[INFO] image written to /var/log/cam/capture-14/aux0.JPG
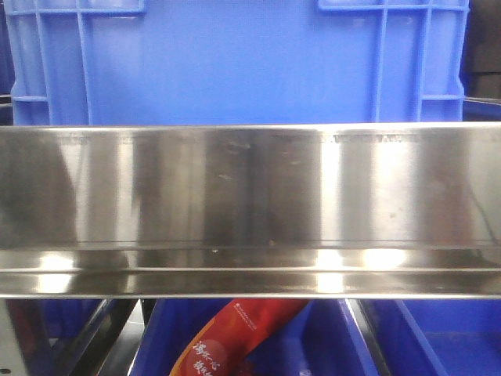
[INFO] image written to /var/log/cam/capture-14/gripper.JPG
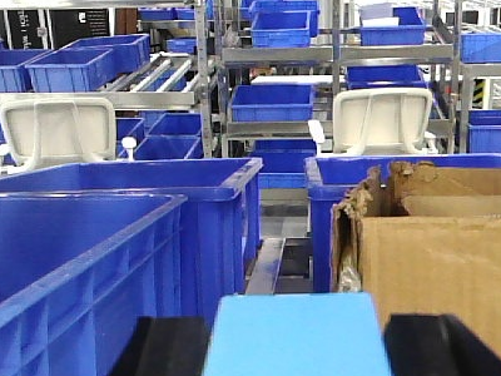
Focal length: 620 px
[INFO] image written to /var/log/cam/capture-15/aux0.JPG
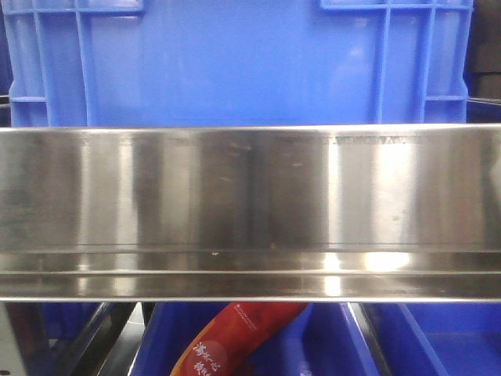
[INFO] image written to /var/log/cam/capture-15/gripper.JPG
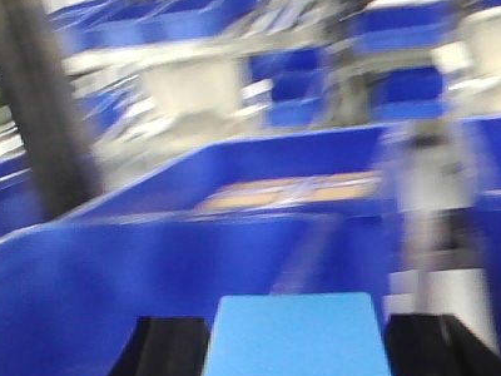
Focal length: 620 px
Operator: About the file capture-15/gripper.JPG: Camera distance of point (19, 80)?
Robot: roughly 82.5 centimetres
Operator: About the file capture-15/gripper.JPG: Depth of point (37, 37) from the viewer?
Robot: roughly 83.0 centimetres
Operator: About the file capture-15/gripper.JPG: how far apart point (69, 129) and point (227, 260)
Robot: roughly 39.1 centimetres
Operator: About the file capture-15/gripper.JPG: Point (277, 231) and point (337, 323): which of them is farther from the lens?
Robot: point (277, 231)
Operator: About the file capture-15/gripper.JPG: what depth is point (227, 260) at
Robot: roughly 58.8 centimetres
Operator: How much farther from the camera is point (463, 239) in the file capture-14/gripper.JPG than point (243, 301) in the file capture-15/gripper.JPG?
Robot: 20.8 centimetres
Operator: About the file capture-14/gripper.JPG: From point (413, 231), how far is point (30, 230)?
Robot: roughly 45.8 centimetres
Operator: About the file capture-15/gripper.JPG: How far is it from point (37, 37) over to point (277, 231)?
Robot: roughly 46.8 centimetres
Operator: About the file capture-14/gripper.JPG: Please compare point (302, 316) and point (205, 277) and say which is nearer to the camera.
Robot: point (302, 316)
